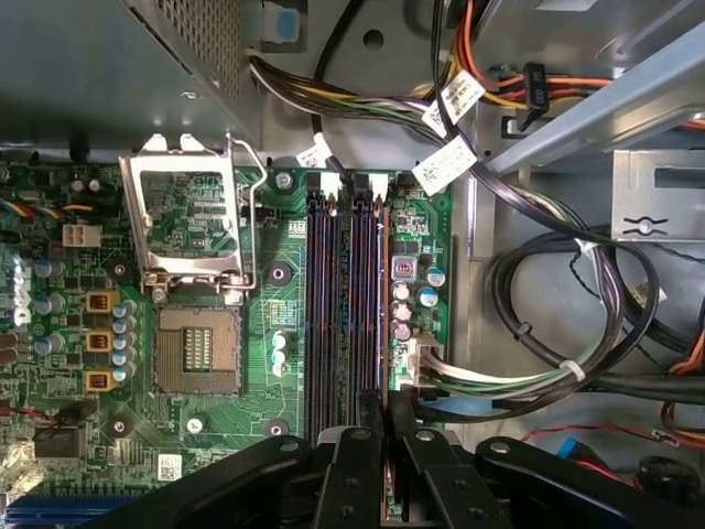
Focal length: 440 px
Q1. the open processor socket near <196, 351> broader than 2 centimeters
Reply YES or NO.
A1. YES

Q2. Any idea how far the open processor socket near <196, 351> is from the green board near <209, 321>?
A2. 1.6 centimeters

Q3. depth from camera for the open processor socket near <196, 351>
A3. 20.5 centimeters

